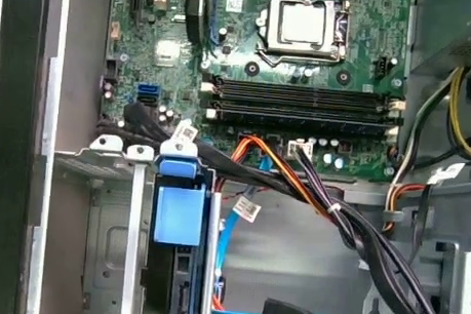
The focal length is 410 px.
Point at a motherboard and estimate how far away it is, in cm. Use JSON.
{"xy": [287, 55], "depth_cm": 33.2}
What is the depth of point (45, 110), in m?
0.182
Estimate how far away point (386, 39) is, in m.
0.332
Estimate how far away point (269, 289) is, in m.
0.349
